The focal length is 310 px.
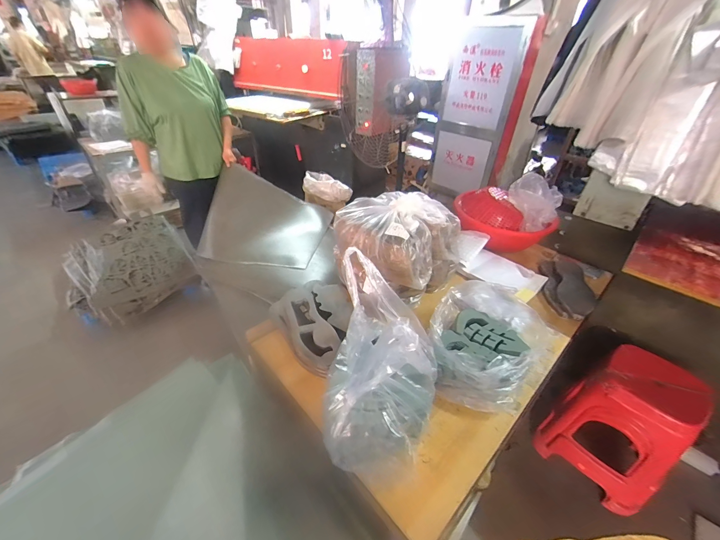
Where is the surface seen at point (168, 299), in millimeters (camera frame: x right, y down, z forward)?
(-1241, 193, 1998)

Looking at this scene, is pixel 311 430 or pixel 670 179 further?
pixel 670 179

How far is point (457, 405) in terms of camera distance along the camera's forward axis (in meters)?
0.73

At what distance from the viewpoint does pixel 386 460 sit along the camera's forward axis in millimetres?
589

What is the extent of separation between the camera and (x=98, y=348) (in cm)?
187.7

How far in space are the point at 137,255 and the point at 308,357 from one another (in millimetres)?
2008

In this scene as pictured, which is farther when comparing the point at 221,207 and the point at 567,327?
the point at 221,207

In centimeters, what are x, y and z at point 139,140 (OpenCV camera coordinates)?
(-116.3, -68.1, 162.6)

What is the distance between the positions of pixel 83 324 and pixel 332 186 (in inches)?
73.67

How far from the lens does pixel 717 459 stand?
4.281 ft

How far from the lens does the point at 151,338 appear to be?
1.94 meters

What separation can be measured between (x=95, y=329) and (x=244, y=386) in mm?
1675

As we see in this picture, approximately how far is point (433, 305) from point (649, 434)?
0.84m

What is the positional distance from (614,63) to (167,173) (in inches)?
79.50

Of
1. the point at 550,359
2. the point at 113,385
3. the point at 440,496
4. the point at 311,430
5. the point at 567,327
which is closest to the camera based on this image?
the point at 440,496

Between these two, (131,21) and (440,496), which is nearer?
(440,496)

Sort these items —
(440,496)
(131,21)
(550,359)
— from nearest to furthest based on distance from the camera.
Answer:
1. (440,496)
2. (550,359)
3. (131,21)

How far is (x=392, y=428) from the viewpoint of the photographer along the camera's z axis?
54.7cm

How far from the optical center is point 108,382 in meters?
1.87

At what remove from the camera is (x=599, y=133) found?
3.560ft

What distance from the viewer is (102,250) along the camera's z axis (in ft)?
7.13

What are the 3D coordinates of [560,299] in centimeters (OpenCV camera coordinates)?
(68.7, 10.2, 105.7)

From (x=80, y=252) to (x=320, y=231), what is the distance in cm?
173.1
